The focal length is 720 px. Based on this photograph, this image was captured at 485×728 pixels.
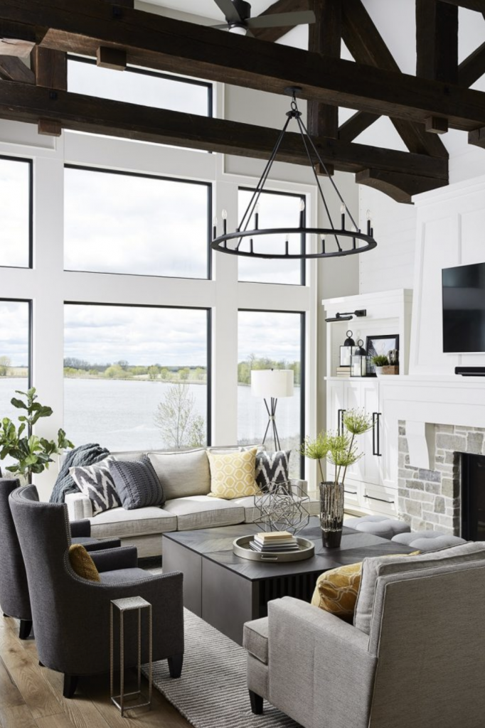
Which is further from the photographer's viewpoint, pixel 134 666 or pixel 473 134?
pixel 473 134

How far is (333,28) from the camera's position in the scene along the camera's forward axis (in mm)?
4977

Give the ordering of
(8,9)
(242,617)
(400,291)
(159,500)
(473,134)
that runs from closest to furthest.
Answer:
(8,9) < (242,617) < (473,134) < (159,500) < (400,291)

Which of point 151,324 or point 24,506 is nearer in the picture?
point 24,506

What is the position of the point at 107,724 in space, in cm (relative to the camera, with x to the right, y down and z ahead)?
(-59, 158, 316)

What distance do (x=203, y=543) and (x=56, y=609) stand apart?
1.36m

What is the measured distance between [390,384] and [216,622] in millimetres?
3088

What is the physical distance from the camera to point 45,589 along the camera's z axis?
11.1 feet

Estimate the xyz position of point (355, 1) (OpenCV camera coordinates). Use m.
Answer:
(0.82, -2.63, 5.22)

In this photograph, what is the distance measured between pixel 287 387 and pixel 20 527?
157 inches

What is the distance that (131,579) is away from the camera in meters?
3.83

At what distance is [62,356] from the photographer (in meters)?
6.94

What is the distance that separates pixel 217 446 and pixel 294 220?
9.69ft

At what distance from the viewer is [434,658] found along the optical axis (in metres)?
2.61

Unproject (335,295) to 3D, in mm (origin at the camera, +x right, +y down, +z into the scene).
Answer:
(1085, -802, 8406)

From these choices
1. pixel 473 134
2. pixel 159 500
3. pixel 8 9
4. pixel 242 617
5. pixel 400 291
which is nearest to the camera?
pixel 8 9

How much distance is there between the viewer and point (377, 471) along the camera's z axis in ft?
24.4

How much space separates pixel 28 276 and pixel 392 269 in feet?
12.8

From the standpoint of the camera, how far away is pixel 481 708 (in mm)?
2762

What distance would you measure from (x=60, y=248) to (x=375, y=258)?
3559mm

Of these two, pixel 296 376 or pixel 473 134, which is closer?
pixel 473 134

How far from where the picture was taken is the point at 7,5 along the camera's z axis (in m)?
3.22

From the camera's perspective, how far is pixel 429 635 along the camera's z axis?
2574 mm
